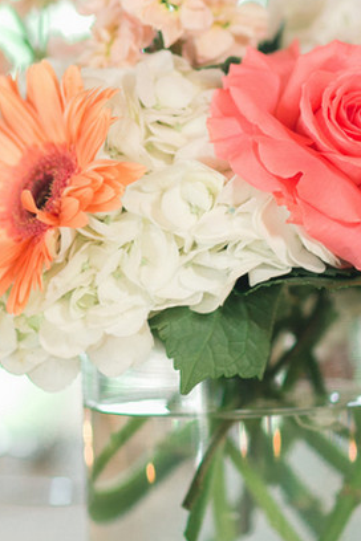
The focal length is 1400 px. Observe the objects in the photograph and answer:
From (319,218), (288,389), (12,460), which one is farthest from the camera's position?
(12,460)

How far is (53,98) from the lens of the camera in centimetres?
75

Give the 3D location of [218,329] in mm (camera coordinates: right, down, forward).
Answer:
(20, 31, 751)

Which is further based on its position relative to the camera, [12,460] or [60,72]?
[12,460]

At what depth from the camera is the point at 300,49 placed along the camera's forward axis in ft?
2.70

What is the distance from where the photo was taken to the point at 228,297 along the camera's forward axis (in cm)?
77

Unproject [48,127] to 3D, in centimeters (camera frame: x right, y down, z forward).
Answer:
(-7, -8, 76)

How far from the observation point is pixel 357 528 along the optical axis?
0.83 m

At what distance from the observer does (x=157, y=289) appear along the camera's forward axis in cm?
72

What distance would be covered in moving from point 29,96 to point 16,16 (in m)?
0.16

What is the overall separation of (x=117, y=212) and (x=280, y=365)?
164mm

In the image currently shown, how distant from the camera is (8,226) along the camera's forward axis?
0.76 metres

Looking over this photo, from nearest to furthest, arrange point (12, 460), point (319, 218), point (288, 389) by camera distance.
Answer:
1. point (319, 218)
2. point (288, 389)
3. point (12, 460)

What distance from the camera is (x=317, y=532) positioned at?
0.82 metres

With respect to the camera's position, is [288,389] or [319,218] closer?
[319,218]

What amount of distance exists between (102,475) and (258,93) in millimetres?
263

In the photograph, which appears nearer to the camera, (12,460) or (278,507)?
(278,507)

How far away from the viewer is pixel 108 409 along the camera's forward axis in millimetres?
844

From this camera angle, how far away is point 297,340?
846 millimetres

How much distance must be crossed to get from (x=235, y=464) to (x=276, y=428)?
1.2 inches

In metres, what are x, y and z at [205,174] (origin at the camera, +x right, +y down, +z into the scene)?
(0.01, -0.05, 0.73)

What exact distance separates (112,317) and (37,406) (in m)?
2.41

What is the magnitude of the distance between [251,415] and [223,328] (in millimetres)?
74
